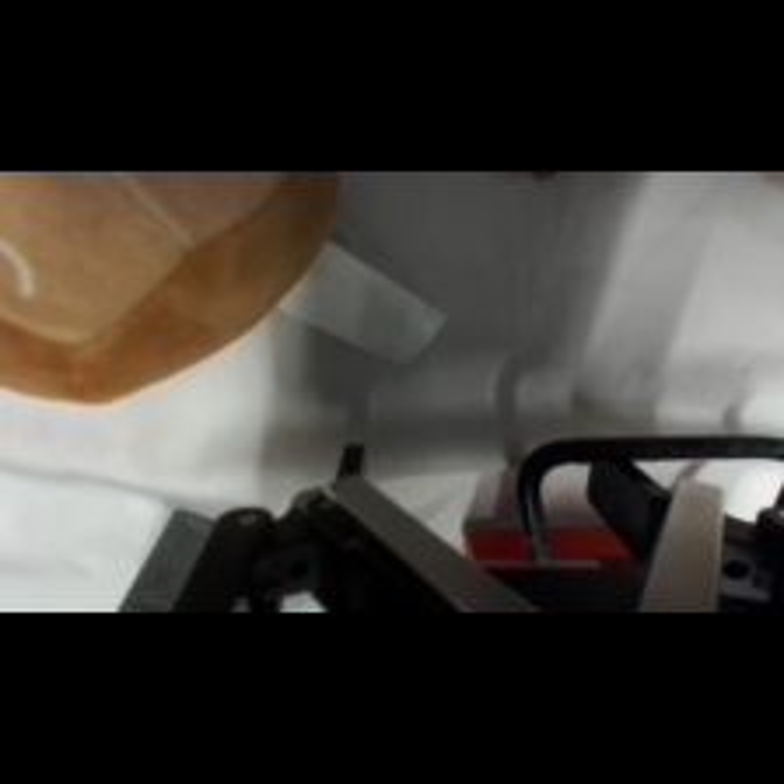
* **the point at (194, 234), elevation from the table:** 71 mm
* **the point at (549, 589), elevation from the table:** 97 mm
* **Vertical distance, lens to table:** 155 mm
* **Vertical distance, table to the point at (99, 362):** 71 mm
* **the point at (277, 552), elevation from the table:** 79 mm
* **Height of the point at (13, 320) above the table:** 76 mm
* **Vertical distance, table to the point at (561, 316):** 0 mm
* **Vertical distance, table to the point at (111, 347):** 72 mm
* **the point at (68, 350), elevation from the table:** 73 mm
